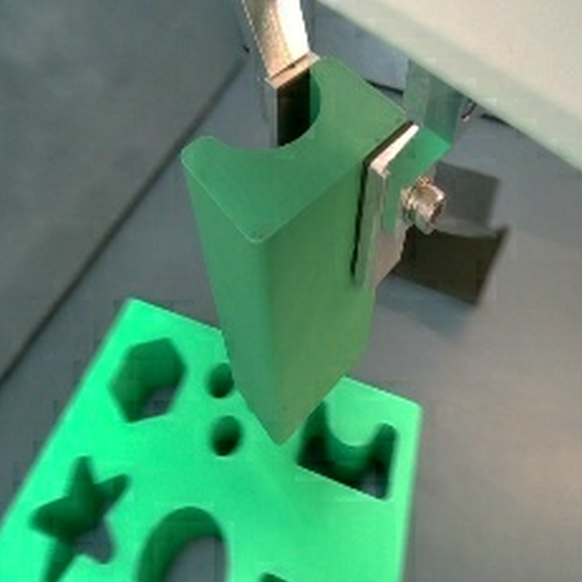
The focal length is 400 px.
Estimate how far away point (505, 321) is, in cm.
36.3
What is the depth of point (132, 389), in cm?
30.2
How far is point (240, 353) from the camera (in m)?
0.16
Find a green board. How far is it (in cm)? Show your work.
Location: (318, 520)
Edge pixels: (36, 462), (414, 462)
Apparent size = 414 − 36 = 378 px
Real size ≈ 24.1 cm
Distance = focal length × real size ÷ apparent size = 400 × 24.1 ÷ 378 = 25.5 cm
